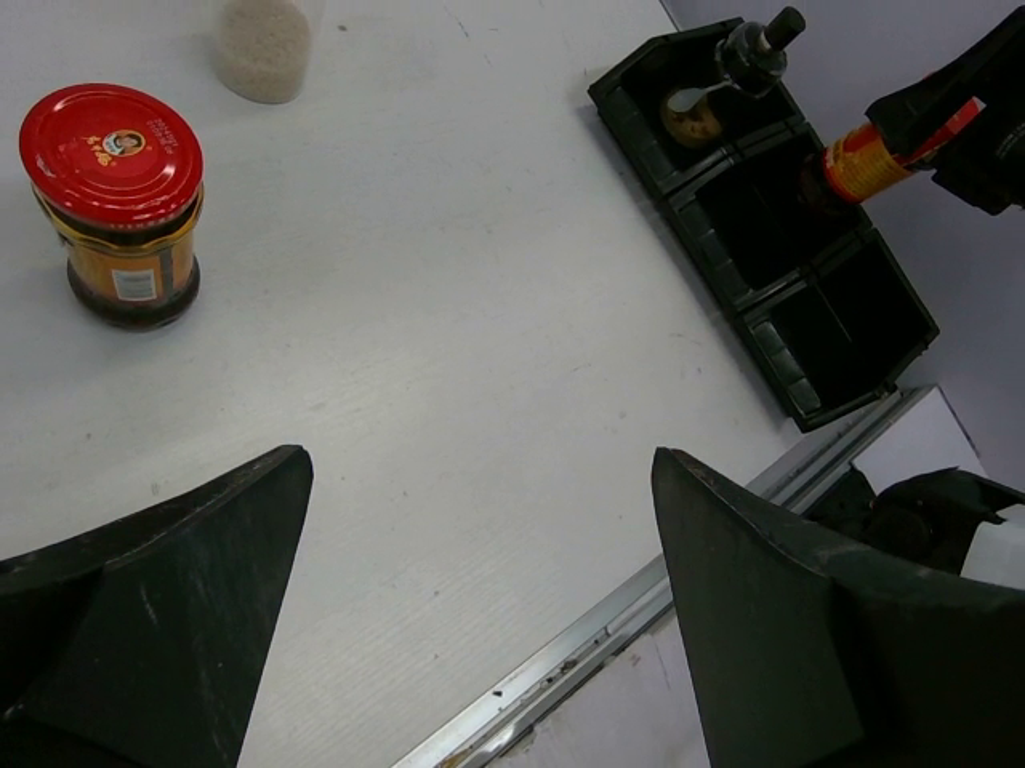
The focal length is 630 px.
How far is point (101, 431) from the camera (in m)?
0.344
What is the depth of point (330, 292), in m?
0.425
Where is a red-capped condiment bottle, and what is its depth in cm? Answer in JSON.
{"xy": [112, 159], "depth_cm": 25.5}
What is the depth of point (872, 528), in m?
0.465
